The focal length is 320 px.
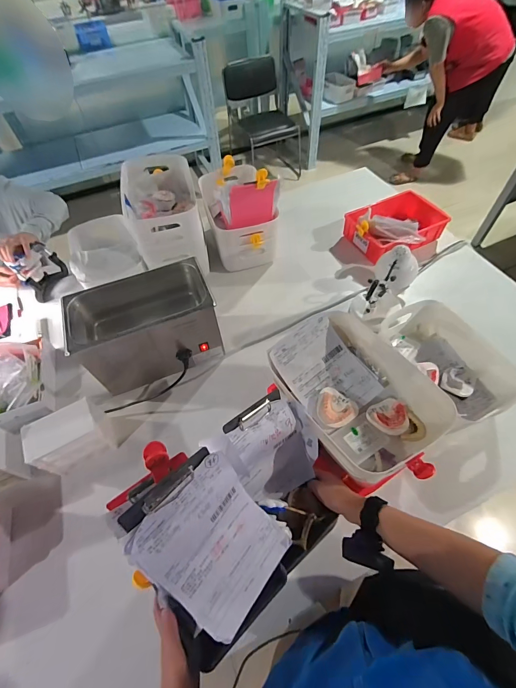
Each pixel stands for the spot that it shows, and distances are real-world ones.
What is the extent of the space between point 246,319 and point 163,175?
22.87 inches

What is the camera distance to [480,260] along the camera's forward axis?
3.270ft

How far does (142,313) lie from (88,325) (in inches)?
5.08

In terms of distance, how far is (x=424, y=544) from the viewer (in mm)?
441

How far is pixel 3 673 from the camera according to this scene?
1.897ft

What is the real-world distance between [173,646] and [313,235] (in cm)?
112.6

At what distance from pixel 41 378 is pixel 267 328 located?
63.7 cm

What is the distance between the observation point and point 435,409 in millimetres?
596

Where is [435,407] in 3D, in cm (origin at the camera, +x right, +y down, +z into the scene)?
(33.2, 11.9, 59.6)

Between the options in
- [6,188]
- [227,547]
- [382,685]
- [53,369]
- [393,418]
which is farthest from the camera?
[6,188]

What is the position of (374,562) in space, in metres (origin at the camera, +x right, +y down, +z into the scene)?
(0.171, 0.321, 0.467)

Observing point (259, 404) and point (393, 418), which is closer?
point (259, 404)

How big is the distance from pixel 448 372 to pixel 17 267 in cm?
126.8

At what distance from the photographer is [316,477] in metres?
0.600

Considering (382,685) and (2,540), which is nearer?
(382,685)

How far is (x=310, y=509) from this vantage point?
1.902ft

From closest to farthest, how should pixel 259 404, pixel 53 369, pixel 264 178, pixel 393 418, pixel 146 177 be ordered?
pixel 259 404
pixel 393 418
pixel 264 178
pixel 53 369
pixel 146 177

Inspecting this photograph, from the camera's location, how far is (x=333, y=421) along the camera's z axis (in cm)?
62.2

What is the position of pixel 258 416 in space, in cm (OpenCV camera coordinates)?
(0.1, 11.9, 52.5)

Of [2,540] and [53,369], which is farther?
[53,369]

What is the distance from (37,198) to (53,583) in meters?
1.198

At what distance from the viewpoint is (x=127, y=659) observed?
23.89 inches

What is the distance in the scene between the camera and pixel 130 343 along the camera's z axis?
0.856 meters
